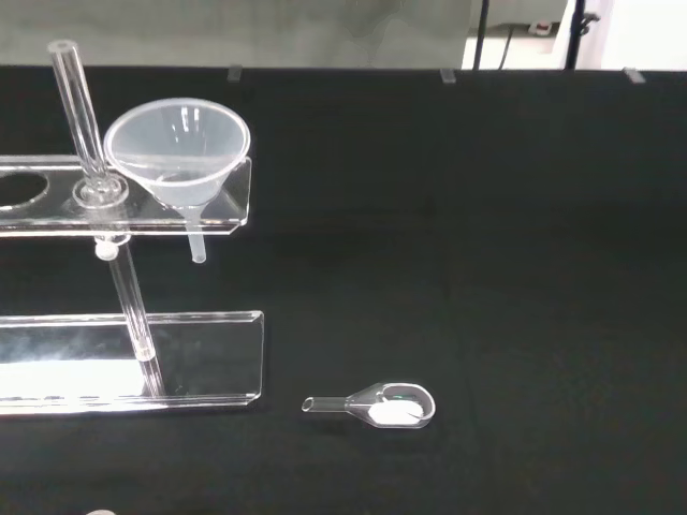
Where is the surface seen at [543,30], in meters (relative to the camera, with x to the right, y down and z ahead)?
(0.781, -0.907, 2.623)

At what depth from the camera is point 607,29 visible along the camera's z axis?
1.265 metres

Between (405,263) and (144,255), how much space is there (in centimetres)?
26.4

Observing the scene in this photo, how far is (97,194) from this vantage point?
0.438 metres

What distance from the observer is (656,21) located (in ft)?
4.030

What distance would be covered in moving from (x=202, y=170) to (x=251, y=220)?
256 millimetres

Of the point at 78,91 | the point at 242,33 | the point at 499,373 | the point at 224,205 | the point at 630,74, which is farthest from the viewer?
the point at 242,33

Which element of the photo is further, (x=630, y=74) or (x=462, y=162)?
(x=630, y=74)

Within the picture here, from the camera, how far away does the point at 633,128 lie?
881 millimetres

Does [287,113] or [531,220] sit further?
[287,113]

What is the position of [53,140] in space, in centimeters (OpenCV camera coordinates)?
(-35.6, -14.5, 80.4)

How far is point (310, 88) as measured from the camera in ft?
3.037

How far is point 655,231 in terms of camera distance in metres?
0.727

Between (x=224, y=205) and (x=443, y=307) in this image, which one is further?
(x=443, y=307)

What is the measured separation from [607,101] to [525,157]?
204mm

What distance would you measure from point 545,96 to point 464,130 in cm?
16.0

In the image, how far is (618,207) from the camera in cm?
75.5

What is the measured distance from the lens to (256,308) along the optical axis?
0.618 metres

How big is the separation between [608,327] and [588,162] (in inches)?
10.94

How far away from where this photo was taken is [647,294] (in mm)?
654

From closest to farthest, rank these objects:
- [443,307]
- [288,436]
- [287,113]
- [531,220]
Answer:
[288,436]
[443,307]
[531,220]
[287,113]

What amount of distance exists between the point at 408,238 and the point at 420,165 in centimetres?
13.8

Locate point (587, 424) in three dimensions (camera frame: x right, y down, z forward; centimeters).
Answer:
(19.7, 13.6, 54.1)
